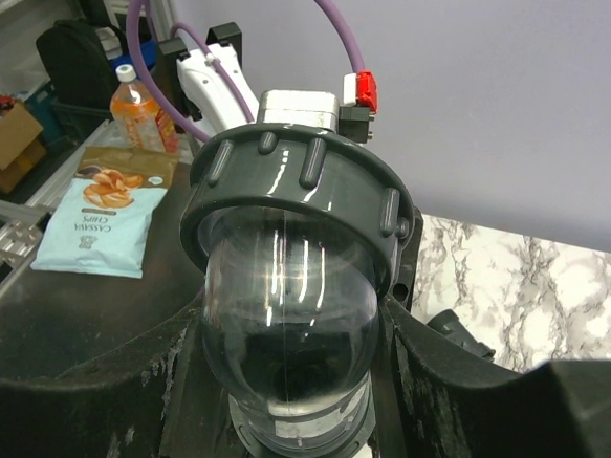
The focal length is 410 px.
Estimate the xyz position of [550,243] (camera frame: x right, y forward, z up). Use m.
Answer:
(0.457, 0.749, -0.027)

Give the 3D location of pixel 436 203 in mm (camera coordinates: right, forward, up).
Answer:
(261, 813, 50)

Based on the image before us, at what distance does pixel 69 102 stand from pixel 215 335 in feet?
7.900

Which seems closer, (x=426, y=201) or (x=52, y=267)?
(x=52, y=267)

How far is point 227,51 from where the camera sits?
0.448 m

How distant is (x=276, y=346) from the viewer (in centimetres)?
9.0

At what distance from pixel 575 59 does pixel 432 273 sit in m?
0.378

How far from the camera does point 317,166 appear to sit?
0.300 ft

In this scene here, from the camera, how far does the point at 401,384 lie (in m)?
0.077

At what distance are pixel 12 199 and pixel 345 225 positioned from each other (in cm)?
233.8

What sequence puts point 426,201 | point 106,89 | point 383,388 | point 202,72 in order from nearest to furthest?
point 383,388
point 202,72
point 426,201
point 106,89

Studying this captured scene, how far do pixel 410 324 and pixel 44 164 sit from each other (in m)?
2.454

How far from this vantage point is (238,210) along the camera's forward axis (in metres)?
0.101

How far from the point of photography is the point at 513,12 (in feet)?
1.724

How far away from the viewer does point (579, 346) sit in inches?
24.56

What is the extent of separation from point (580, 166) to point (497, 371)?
28.84 inches

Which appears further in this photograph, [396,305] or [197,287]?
[197,287]

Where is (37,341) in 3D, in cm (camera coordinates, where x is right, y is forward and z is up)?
(-42.3, 64.9, -17.7)

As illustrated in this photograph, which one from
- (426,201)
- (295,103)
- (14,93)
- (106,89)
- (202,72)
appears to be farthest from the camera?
(14,93)

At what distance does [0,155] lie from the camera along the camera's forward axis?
71.16 inches

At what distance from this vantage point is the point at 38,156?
206.0cm

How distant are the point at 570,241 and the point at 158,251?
0.784 m

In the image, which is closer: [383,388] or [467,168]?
[383,388]
